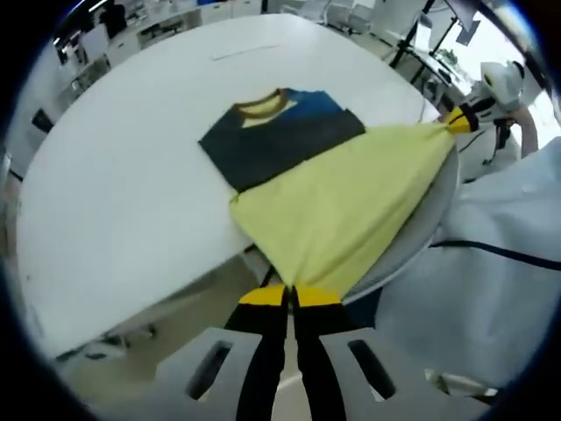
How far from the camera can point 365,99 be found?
44.5cm

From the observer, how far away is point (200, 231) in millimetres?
274

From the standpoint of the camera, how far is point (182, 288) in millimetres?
240

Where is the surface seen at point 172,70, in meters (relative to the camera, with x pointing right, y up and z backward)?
(-0.394, 0.462, -0.413)

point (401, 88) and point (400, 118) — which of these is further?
point (401, 88)

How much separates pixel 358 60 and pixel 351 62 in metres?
0.066

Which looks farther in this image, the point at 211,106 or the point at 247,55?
the point at 247,55

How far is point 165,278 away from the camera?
0.239 meters

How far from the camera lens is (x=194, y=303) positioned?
0.238 m

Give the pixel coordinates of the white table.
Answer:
[123, 175]

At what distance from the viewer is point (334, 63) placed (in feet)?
1.661

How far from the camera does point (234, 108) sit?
14.38 inches

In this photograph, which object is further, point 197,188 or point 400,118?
point 400,118

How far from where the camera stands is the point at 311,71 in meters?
0.461

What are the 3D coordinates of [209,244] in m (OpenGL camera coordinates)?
(-0.124, -0.060, -0.270)

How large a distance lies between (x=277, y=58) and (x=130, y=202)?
58.9 cm

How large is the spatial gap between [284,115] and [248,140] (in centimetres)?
10.5

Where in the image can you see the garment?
(337, 189)

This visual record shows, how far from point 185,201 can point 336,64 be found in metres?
0.644
